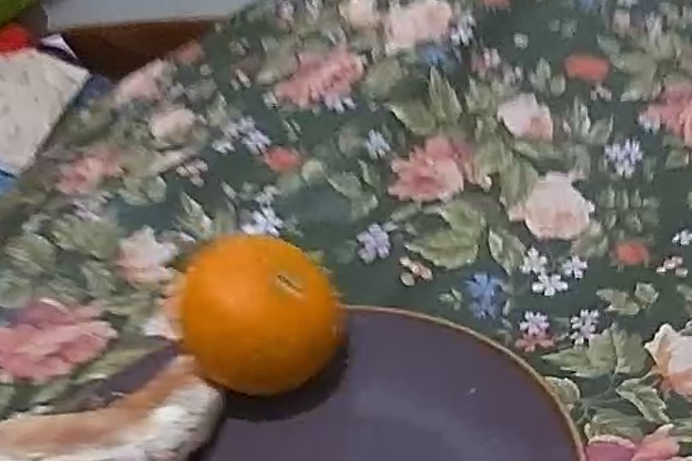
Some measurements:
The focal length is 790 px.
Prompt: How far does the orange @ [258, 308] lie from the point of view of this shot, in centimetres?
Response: 28.0 centimetres

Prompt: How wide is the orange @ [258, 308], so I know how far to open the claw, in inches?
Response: 2.5 inches

